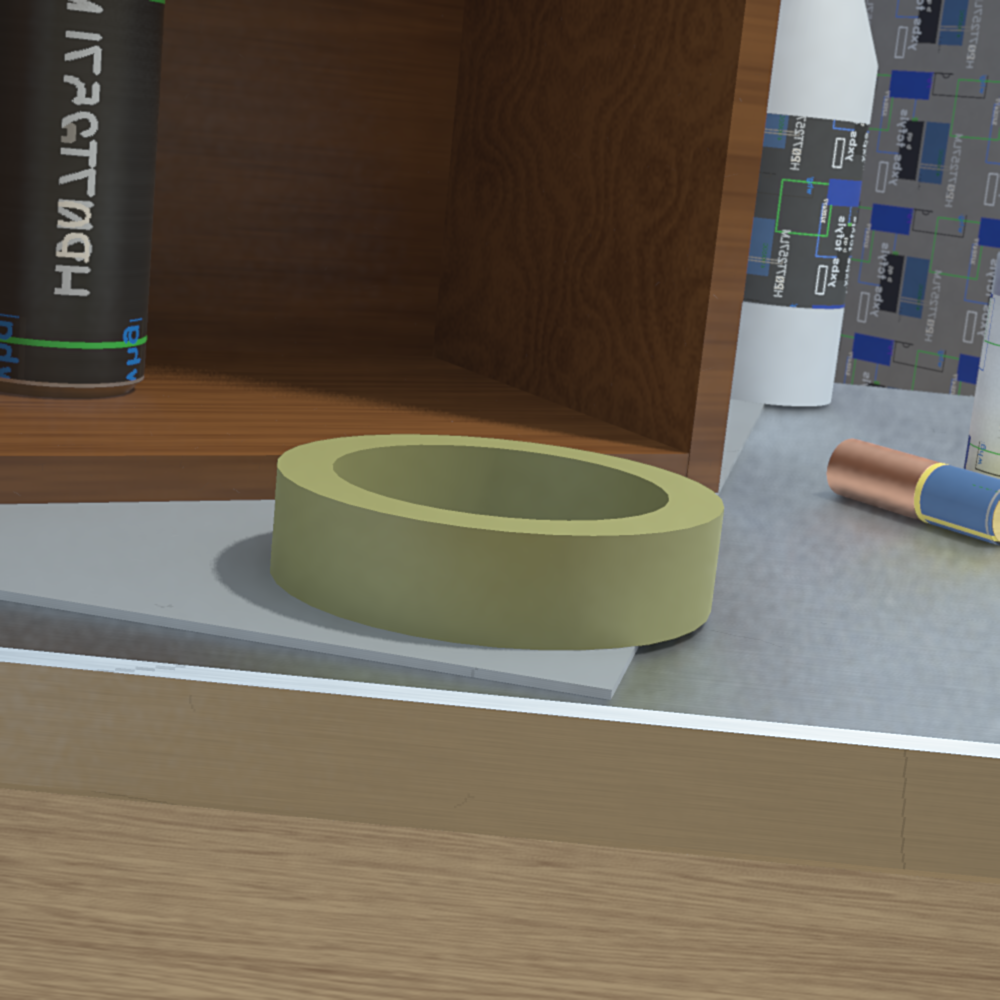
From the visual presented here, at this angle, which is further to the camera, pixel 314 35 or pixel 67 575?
pixel 314 35

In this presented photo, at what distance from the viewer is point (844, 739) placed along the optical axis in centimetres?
33.0

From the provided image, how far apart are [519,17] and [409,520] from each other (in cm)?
30.8

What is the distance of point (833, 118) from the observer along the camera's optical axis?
0.695 m

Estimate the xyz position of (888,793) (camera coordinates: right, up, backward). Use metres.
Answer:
(0.073, -0.055, -0.331)

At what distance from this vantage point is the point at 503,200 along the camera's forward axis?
61.8 cm

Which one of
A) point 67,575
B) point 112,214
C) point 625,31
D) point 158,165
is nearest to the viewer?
point 67,575

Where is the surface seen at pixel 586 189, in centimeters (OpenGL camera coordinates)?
(2.8, 10.0, -56.9)

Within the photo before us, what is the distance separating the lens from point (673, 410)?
0.527 metres

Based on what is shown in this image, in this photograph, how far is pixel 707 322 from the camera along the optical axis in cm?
51.2

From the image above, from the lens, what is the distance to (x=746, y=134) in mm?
503

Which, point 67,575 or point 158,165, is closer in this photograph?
point 67,575

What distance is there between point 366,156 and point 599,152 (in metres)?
0.112

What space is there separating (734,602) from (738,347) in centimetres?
31.8

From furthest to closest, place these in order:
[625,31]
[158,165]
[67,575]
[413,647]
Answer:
[158,165], [625,31], [67,575], [413,647]

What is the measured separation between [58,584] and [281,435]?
0.422 feet

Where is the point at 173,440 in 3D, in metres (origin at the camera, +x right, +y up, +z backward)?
(-0.086, 0.016, -0.464)

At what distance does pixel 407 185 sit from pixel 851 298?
410.8 centimetres

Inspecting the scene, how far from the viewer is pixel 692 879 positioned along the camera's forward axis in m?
2.006

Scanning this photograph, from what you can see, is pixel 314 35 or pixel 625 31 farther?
pixel 314 35

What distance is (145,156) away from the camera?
0.506 m

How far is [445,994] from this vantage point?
1689 millimetres

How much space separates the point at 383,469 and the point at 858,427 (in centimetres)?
32.1
